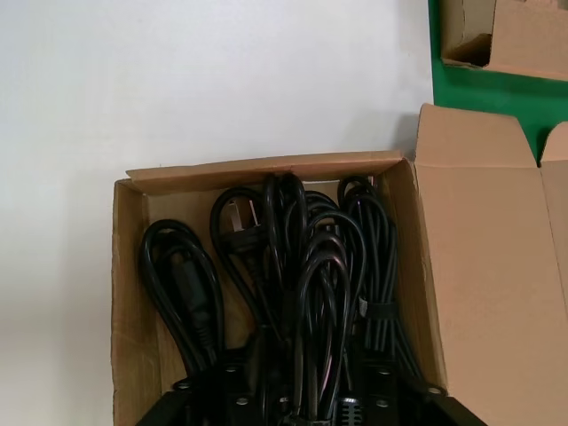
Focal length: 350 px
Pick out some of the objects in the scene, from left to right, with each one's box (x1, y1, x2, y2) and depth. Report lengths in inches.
- brown cardboard box: [112, 106, 568, 426], 11.3 in
- black power cable: [139, 219, 225, 375], 8.4 in
- black power cable: [209, 187, 281, 340], 8.6 in
- black power cable: [338, 177, 422, 379], 9.3 in
- brown cardboard box: [440, 0, 568, 80], 10.5 in

